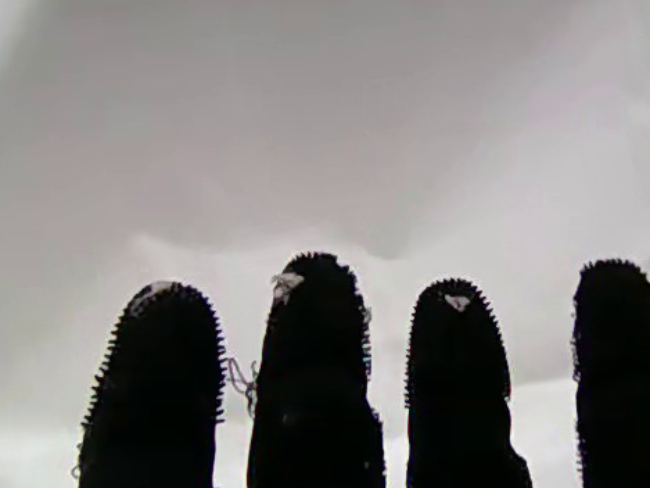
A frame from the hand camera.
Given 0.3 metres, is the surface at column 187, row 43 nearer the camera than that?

No.

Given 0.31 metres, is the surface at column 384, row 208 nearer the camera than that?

No.

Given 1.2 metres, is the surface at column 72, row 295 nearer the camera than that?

Yes.

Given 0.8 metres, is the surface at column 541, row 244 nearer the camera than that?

Yes.

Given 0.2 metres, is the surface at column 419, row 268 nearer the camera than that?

No.

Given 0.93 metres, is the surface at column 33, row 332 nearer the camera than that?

Yes.

